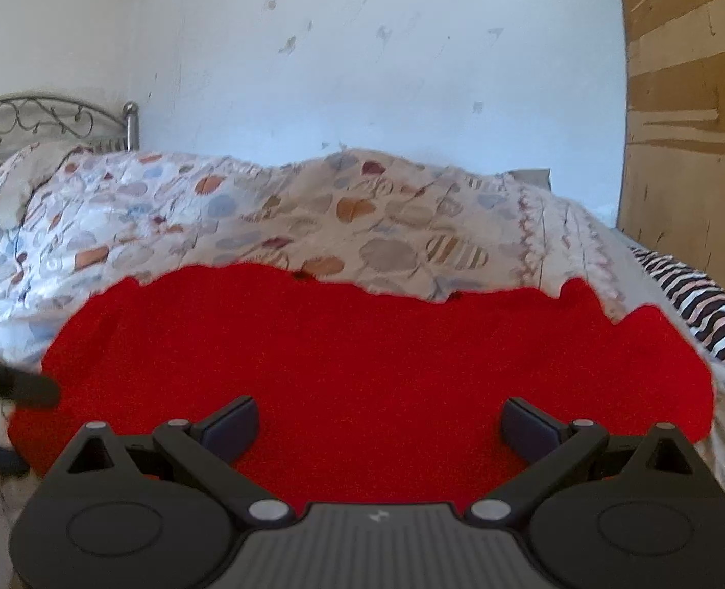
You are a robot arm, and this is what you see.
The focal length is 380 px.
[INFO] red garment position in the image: (377, 358)
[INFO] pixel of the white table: White table not found.
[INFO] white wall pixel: (377, 56)
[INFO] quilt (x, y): (274, 210)
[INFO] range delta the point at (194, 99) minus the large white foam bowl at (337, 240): No large white foam bowl in this image.
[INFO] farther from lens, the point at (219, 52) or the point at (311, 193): The point at (219, 52).
